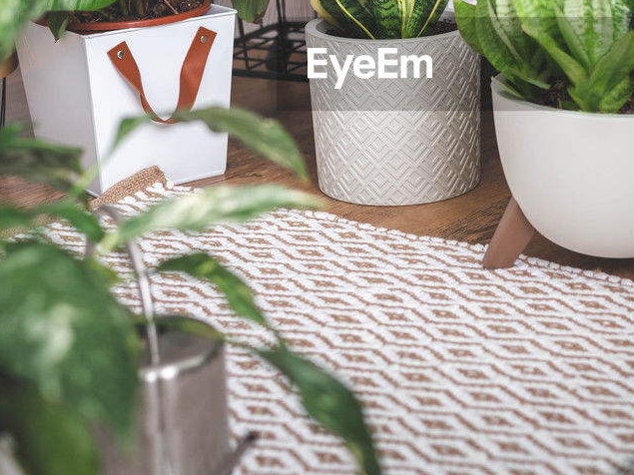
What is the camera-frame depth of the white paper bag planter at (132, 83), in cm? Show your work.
Opposite edges: (26, 99), (231, 99)
Physical size across the line of sight ≈ 29.4 cm
Size in the image = 231 - 26 = 205 px
Focal length ≈ 1190 px
Distance from the camera = focal length * physical size / size in the image = 1190 * 29.4 / 205 = 170.7 cm
